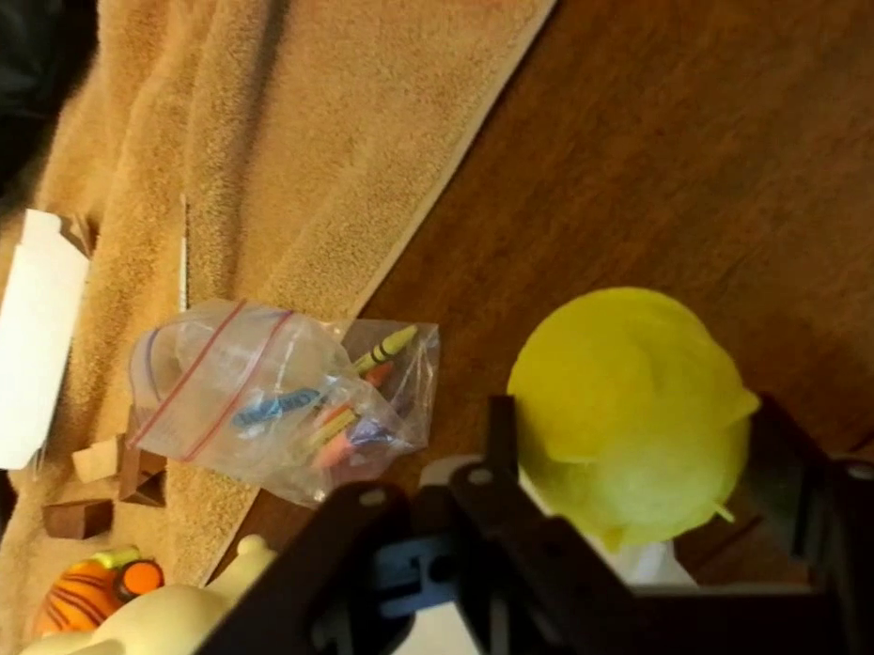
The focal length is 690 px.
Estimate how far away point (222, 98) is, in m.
0.34
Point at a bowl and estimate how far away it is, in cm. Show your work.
Position in the image: (619, 376)
Opposite edges: (615, 288), (657, 541)
Size in pixels = √((657 - 615)² + (541 - 288)²) = 256 px
Real size ≈ 5.7 cm
Depth = focal length · real size / size in pixels = 690 · 5.7 / 256 = 15.4 cm
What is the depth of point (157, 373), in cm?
27.7
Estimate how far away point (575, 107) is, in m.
0.26
